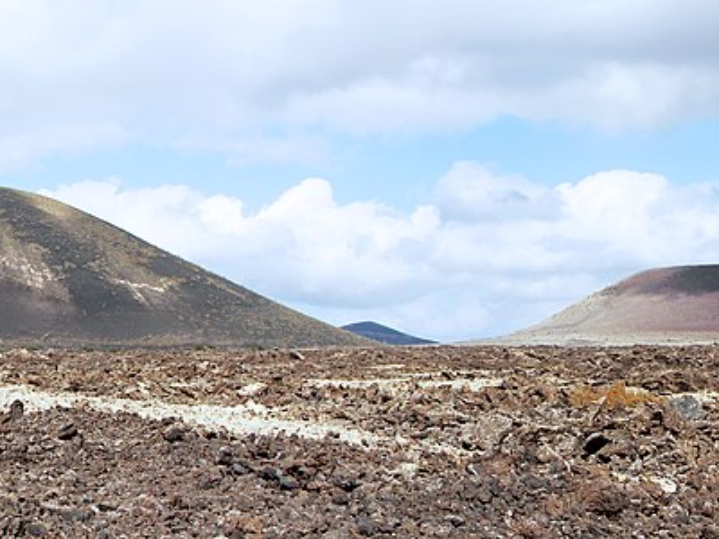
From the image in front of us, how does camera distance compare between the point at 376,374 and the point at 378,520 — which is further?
the point at 376,374

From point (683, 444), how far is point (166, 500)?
7.10m

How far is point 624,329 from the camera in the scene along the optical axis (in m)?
78.8

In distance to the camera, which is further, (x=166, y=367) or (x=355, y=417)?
(x=166, y=367)

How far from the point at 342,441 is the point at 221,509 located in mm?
5311

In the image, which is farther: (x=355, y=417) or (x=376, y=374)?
(x=376, y=374)

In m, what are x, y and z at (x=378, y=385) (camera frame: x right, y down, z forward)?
(0.31, 1.90, 27.41)

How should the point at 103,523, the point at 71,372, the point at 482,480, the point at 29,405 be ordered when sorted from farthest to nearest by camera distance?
the point at 71,372 → the point at 29,405 → the point at 482,480 → the point at 103,523

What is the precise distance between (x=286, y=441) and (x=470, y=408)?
486cm

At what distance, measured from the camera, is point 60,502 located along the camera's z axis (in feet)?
46.1

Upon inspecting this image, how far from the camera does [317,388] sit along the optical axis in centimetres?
2590

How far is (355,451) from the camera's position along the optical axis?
58.9 ft

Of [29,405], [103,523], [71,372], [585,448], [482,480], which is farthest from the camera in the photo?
[71,372]

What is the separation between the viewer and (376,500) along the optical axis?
1478 centimetres

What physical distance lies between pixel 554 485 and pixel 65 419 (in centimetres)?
649

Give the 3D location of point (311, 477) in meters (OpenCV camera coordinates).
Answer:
(-0.45, 1.96, 15.78)

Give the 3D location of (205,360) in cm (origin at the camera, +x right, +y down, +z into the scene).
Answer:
(-348, 205, 3779)

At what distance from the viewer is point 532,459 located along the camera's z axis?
1737cm

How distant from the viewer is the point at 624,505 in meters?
15.1

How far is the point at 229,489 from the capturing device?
14.9 meters

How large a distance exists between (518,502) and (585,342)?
58.6 m

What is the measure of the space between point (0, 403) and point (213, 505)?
8.60 m

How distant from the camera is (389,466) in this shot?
17109 mm
